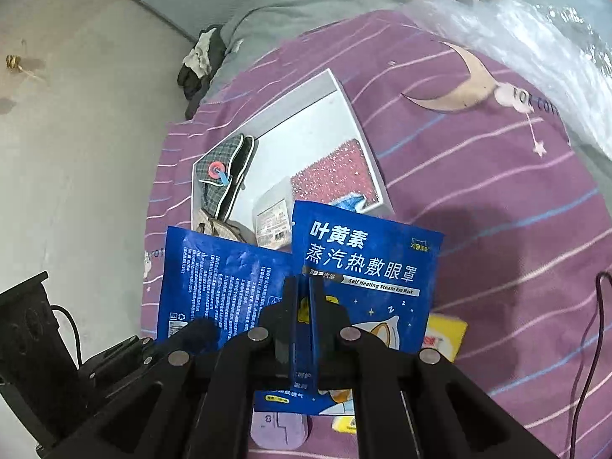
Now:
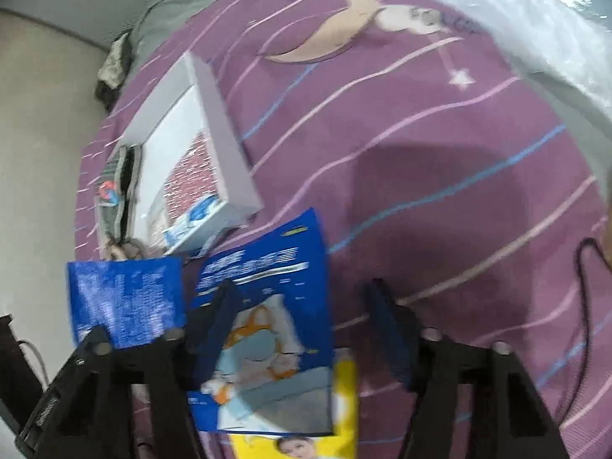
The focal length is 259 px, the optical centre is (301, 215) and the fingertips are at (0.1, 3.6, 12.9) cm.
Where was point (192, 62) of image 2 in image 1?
[335, 79]
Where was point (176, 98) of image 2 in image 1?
[305, 105]
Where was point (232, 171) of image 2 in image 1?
[380, 180]
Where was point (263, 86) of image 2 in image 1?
[402, 120]
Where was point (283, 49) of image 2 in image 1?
[424, 96]
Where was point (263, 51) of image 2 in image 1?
[407, 92]
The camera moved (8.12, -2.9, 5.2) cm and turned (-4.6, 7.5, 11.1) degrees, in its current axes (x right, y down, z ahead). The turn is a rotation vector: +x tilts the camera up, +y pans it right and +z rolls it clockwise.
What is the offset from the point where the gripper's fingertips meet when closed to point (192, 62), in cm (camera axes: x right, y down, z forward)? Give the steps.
Same point in image 1: (335, 79)
Lens distortion: too large to triangulate
Estimated depth ~ 20.7 cm
Right of the camera ~ -10.8 cm
Down from the camera ~ -15.2 cm
From the fingertips = (right, down, depth) - fingertips = (-10.8, -15.2, 20.7) - (0.1, 3.6, 12.9) = (-10.9, -18.8, 7.8) cm
Would the fingertips close on that exact spot? no
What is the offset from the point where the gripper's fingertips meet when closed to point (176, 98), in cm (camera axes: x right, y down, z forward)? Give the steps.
Same point in image 1: (305, 105)
Lens distortion: too large to triangulate
Estimated depth ~ 26.0 cm
Right of the camera ~ -15.0 cm
Down from the camera ~ -14.1 cm
From the fingertips = (right, down, depth) - fingertips = (-15.0, -14.1, 26.0) - (0.1, 3.6, 12.9) = (-15.1, -17.7, 13.1) cm
Would the fingertips close on that exact spot? no
